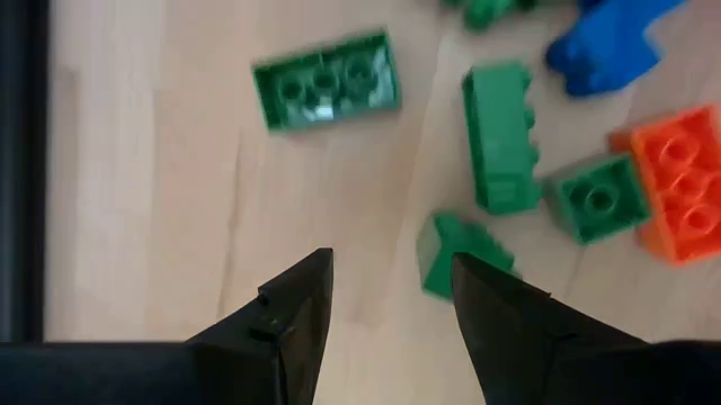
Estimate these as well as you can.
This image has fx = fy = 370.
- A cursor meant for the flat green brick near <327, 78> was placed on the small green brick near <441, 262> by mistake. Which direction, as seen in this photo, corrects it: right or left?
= left
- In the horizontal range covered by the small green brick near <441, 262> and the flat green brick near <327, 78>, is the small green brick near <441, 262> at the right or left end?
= right
